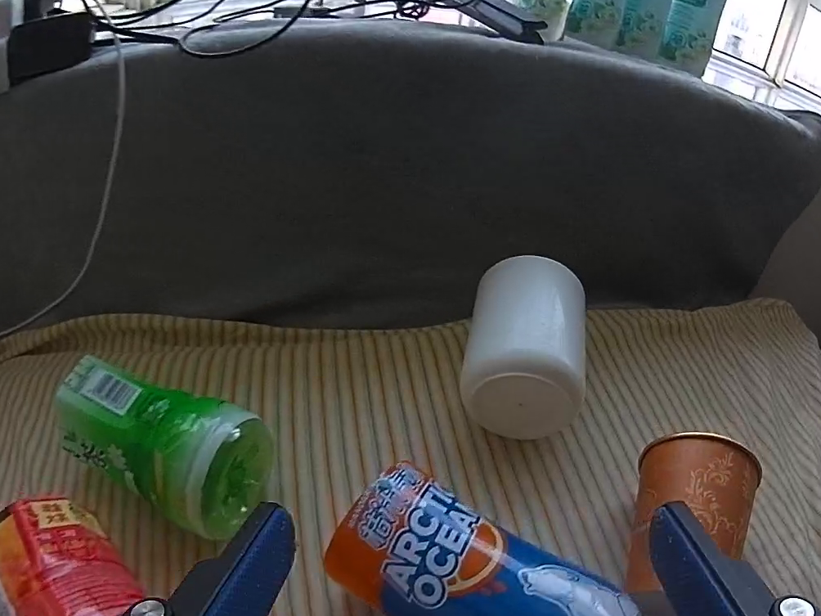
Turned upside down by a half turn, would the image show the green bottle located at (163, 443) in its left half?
no
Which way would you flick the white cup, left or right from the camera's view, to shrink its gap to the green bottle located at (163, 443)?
left
